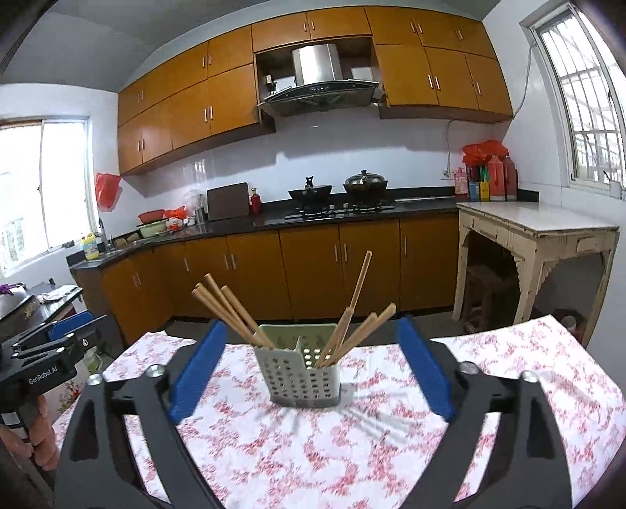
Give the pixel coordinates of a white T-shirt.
not found
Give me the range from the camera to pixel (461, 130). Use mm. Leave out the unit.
1640
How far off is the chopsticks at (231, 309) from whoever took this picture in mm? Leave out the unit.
324
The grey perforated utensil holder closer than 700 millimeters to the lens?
yes
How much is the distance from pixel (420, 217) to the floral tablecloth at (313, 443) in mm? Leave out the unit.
1388
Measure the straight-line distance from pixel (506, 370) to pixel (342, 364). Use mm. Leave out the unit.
363
